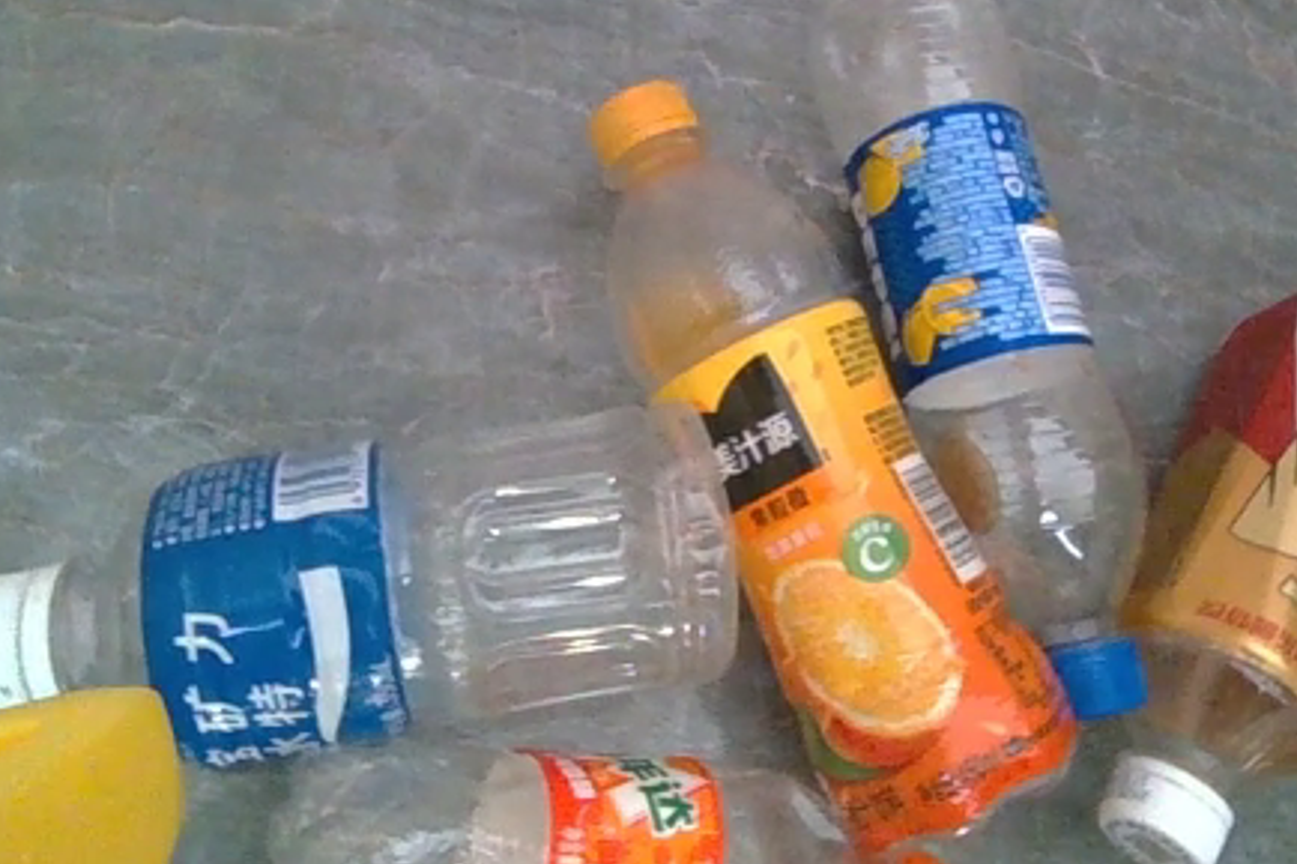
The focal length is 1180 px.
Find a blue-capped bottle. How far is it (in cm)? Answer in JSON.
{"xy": [915, 70], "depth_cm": 35.8}
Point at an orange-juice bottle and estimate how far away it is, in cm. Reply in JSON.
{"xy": [930, 704], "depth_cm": 26.8}
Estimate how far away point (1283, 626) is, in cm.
30.6
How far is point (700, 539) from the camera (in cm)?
24.9
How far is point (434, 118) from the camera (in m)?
0.352
